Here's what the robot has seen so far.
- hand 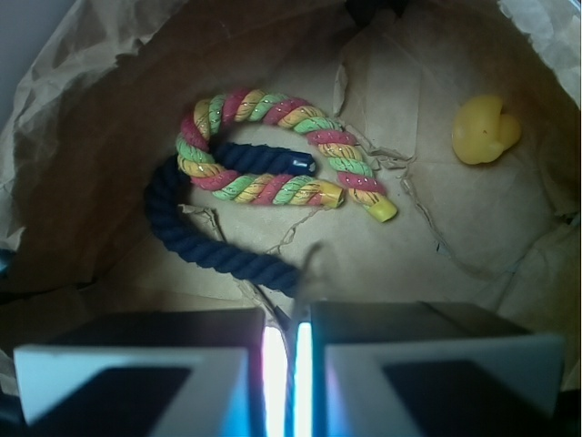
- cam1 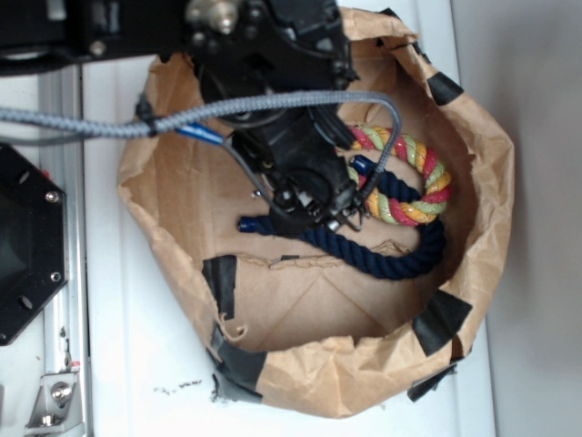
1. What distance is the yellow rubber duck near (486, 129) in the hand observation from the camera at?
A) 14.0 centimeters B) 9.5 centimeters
A) 14.0 centimeters
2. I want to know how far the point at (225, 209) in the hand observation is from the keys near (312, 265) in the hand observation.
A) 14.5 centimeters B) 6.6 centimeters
B) 6.6 centimeters
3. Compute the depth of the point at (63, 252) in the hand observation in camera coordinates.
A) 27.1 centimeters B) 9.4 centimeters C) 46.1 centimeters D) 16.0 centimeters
D) 16.0 centimeters
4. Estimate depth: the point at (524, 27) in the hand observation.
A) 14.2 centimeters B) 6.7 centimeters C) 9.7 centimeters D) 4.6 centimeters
B) 6.7 centimeters
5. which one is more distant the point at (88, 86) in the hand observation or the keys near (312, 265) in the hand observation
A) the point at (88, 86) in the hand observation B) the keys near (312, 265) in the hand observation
B) the keys near (312, 265) in the hand observation
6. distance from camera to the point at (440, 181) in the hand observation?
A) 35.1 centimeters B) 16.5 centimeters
B) 16.5 centimeters
